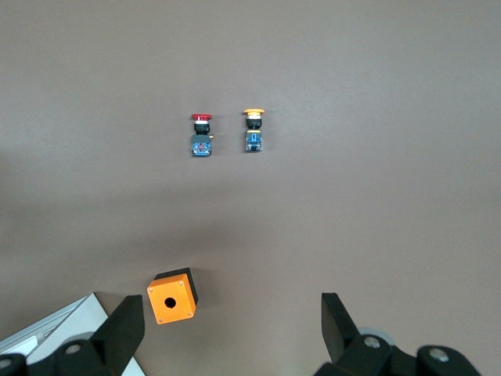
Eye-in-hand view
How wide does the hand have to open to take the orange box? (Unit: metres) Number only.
0.087
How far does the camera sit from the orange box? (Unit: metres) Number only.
0.576
